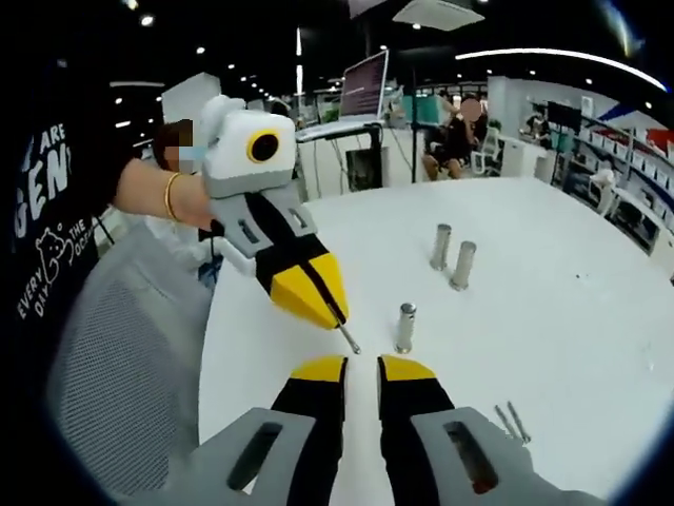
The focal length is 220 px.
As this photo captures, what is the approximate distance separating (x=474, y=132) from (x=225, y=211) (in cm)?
264.8

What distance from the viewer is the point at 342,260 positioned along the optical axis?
1.110 feet

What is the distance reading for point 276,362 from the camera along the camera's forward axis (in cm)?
20.7

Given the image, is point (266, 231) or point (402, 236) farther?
point (402, 236)

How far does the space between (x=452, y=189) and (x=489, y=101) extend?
5.768 metres

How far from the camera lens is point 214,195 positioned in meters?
0.141

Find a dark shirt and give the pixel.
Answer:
(46,211)

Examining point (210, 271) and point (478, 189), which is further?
point (210, 271)

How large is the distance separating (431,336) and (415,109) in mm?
1764

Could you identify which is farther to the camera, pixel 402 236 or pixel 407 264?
pixel 402 236

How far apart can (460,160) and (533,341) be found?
2.245 m

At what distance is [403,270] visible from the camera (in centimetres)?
30.7

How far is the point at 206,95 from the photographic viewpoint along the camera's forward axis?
2.491 meters

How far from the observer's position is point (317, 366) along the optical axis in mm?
100

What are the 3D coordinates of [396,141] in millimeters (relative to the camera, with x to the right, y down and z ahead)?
(432, -1098, 1890)

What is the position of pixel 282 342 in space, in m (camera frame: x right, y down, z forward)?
(-0.076, 0.095, 0.228)

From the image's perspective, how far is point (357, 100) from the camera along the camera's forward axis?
24.82 inches

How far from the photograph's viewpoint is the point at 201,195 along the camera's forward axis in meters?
0.172
